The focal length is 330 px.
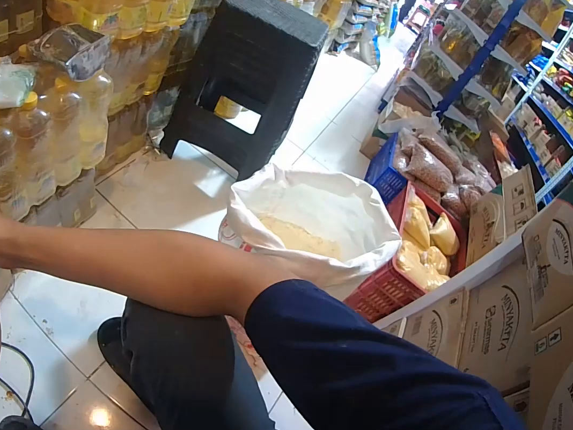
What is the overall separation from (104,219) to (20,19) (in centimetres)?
60.5

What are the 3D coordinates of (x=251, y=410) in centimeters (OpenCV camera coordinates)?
(-3.5, 24.6, 35.9)

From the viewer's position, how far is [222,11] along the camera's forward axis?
69.8 centimetres

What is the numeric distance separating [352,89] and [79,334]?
2.048 metres

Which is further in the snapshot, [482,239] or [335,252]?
[482,239]

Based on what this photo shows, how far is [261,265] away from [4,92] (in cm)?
43.1

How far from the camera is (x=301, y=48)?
2.419 feet

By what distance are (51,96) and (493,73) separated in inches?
85.61

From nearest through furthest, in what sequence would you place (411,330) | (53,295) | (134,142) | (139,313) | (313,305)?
(313,305), (139,313), (53,295), (411,330), (134,142)

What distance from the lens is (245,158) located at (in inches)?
38.64

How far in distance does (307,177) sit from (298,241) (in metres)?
0.244

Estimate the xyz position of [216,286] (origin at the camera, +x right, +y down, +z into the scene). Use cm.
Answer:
(-6.3, 6.6, 29.1)

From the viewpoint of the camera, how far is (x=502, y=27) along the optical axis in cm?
140.7

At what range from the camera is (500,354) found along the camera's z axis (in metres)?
0.471

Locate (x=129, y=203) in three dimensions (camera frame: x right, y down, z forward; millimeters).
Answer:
(-459, -30, 889)

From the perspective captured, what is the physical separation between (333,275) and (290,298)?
26.7 cm

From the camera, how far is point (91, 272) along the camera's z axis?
270mm

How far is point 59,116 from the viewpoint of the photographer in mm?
429

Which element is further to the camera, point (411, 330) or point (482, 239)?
point (482, 239)

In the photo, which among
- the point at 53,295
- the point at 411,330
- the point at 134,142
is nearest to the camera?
the point at 53,295

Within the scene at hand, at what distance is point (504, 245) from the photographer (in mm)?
622

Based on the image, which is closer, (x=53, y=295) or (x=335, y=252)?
(x=53, y=295)

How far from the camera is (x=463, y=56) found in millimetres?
1613
